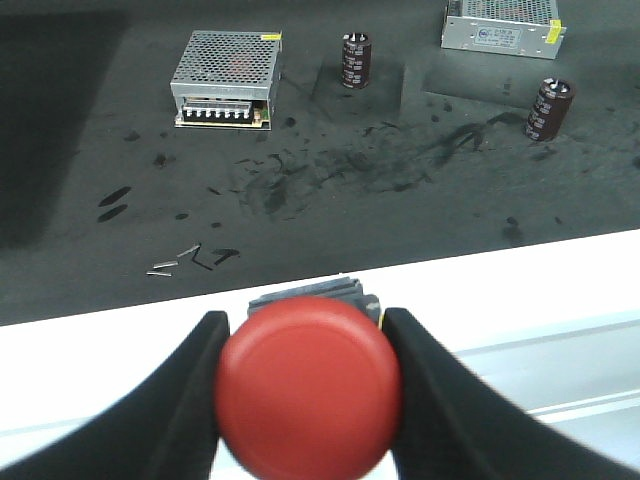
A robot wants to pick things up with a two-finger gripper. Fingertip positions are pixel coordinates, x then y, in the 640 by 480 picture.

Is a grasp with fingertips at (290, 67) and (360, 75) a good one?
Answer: No

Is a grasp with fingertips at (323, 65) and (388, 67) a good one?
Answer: Yes

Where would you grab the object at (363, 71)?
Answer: [[336, 61], [376, 67]]

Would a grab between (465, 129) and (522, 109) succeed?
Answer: No

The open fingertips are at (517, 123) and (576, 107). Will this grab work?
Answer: Yes

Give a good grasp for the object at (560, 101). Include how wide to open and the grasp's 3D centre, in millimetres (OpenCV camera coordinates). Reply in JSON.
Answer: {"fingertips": [[519, 107], [576, 123]], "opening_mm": 51, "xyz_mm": [223, -97, 467]}

